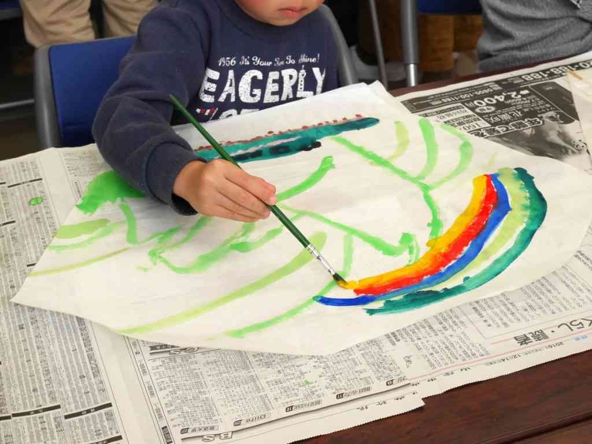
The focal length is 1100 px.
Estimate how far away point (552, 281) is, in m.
1.049
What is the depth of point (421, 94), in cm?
137.1
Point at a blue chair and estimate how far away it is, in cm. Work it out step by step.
Position in the image: (92, 81)
Edge pixels: (34, 95), (343, 41)
Size in pixels = √((343 - 34)² + (95 - 41)²) = 314 px
Real size ≈ 38.9 cm
Depth = focal length · real size / size in pixels = 1100 · 38.9 / 314 = 136.3 cm
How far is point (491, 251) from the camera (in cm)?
108.5
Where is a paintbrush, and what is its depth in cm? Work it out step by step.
Position in the image: (272, 207)
Edge pixels: (169, 96), (344, 286)
Size in pixels = √((344 - 169)² + (286 - 96)²) = 258 px
Real size ≈ 24.8 cm
Depth = focal length · real size / size in pixels = 1100 · 24.8 / 258 = 105.7 cm
